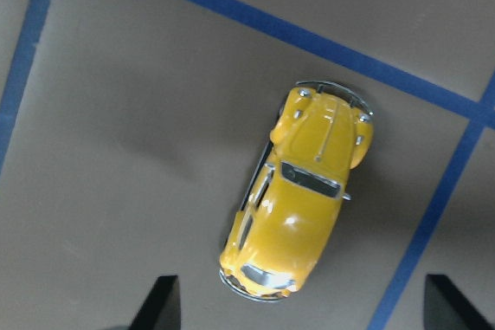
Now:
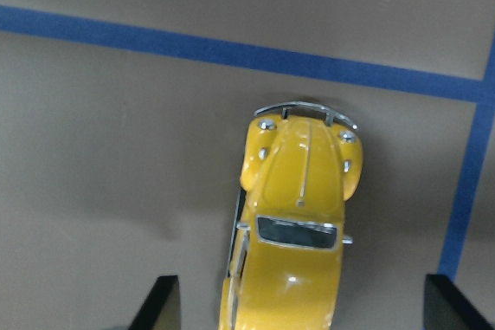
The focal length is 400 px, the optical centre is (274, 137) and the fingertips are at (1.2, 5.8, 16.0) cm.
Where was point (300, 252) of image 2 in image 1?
[309, 194]
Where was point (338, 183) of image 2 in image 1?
[349, 152]
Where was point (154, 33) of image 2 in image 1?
[232, 1]
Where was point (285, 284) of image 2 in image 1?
[292, 217]
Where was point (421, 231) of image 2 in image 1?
[401, 212]
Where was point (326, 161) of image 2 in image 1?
[344, 133]
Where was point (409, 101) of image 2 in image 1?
[417, 105]
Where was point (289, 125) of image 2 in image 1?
[321, 98]
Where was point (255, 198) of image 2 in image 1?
[283, 148]
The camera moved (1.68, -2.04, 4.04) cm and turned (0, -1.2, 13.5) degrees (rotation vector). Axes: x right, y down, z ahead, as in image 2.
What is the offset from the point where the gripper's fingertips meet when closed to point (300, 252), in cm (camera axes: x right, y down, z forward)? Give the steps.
Match in image 1: (309, 194)
Lens distortion: small
Corrected for the turn = (309, 194) rotated by (0, 1.2, -13.5) degrees = (330, 183)
Shift in y = 183 - 252 = -69 px
Pixels from centre = 183 - 137 = 46 px
Depth = (focal length * move down - pixels from centre * move ahead) / shift = (400 * (-2.04) - 46 * 4.04) / (-69) = (-816 - 185.84) / (-69) = -1001.84 / (-69) = 14.5 cm
Right of the camera = (x - centre x) * depth / focal length = (300 - 274) * 14.5 / 400 = 0.9 cm
Down from the camera = (y - centre y) * depth / focal length = (252 - 137) * 14.5 / 400 = 4.2 cm
Offset = (right, down, depth) - fingertips = (0.9, 4.2, 14.5) - (1.2, 5.8, 16.0) = (-0.3, -1.6, -1.5) cm
Between the fingers? no
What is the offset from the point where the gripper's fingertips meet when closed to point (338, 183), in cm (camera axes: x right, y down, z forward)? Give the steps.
Match in image 1: (349, 152)
Lens distortion: small
Corrected for the turn = (349, 152) rotated by (0, 1.2, -13.5) degrees = (359, 133)
Shift in y = 133 - 183 = -50 px
Pixels from centre = 133 - 137 = -4 px
Depth = (focal length * move down - pixels from centre * move ahead) / shift = (400 * (-2.04) - (-4) * 4.04) / (-50) = (-816 - (-16.16)) / (-50) = -799.84 / (-50) = 16.0 cm
Right of the camera = (x - centre x) * depth / focal length = (338 - 274) * 16.0 / 400 = 2.6 cm
Down from the camera = (y - centre y) * depth / focal length = (183 - 137) * 16.0 / 400 = 1.8 cm
Offset = (right, down, depth) - fingertips = (2.6, 1.8, 16.0) - (1.2, 5.8, 16.0) = (1.4, -4.0, 0.0) cm
Between the fingers? no
